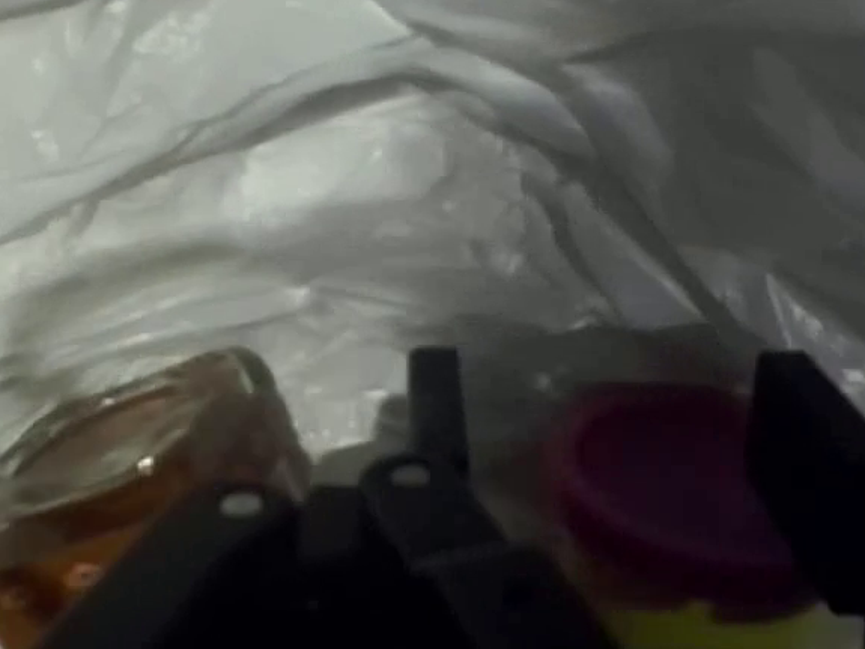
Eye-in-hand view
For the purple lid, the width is 2.7 centimeters.
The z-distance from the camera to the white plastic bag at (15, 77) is 17.7 centimeters.
